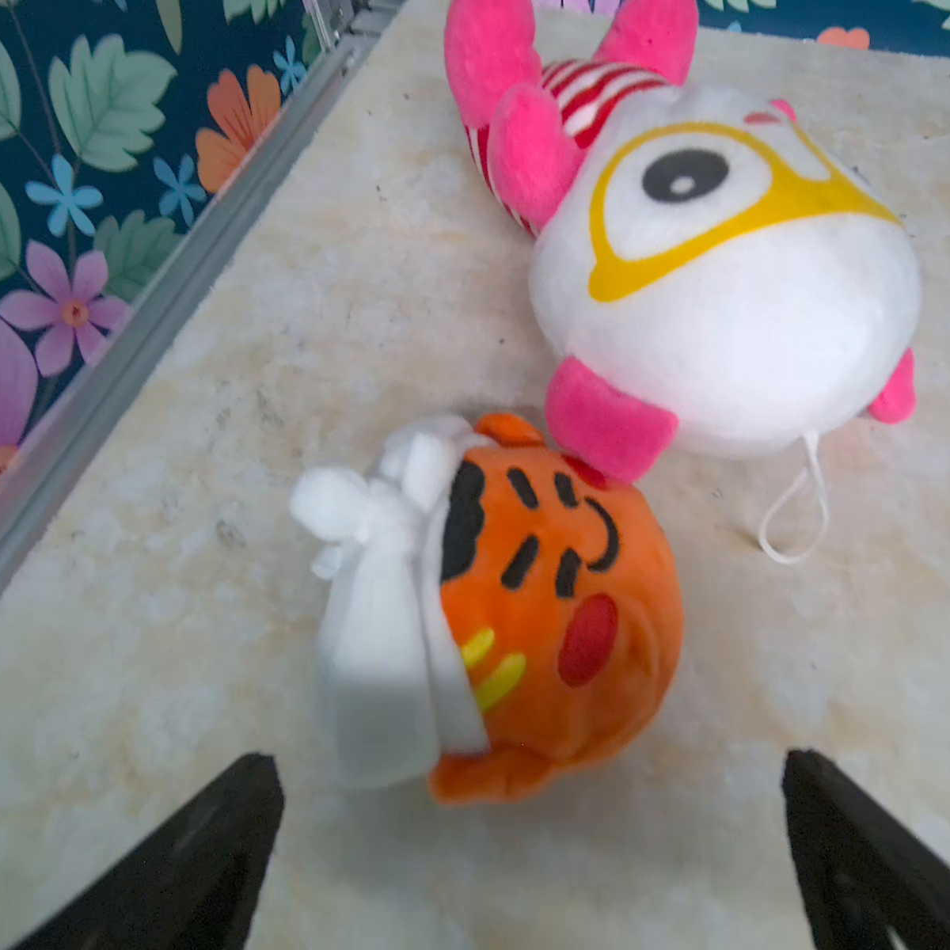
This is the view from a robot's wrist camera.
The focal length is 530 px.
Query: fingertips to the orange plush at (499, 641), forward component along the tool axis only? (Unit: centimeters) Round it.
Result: 3
